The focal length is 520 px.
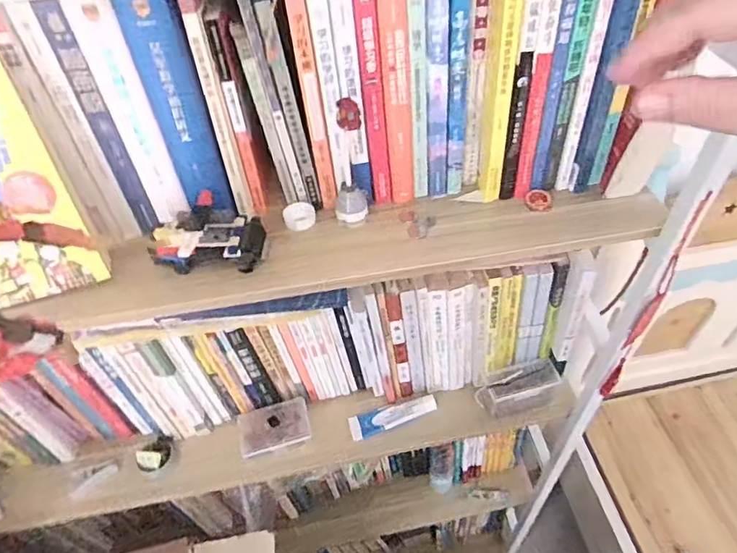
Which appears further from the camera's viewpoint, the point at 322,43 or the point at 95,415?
the point at 95,415

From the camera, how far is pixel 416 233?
0.503 meters

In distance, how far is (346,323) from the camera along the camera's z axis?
0.695 meters

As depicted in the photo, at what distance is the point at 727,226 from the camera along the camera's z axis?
0.806 m

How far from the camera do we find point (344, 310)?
2.202 feet

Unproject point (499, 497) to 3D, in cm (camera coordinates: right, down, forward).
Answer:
(25.3, 42.5, 98.7)

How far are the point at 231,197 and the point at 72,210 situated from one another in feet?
0.419

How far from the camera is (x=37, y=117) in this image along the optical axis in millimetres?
407

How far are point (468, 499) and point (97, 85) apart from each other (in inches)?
35.81

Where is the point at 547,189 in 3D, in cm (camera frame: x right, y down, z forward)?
(18.5, -9.0, 52.4)

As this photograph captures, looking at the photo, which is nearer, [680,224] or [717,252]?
[680,224]

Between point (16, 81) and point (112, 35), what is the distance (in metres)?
0.078

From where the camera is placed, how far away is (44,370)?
0.639 meters

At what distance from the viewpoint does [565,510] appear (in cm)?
109.1

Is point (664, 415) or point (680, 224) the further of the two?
point (664, 415)

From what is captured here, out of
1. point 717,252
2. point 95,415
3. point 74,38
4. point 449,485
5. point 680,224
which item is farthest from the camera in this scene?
point 449,485

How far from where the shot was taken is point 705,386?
44.35 inches

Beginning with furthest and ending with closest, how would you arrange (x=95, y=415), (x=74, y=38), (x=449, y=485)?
(x=449, y=485) → (x=95, y=415) → (x=74, y=38)

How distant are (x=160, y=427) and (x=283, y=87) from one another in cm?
50.3

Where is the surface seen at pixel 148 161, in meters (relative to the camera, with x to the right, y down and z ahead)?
(-0.182, -0.096, 0.446)

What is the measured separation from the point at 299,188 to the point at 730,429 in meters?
1.104

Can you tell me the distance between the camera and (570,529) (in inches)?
42.41

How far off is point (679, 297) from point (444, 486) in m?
0.598
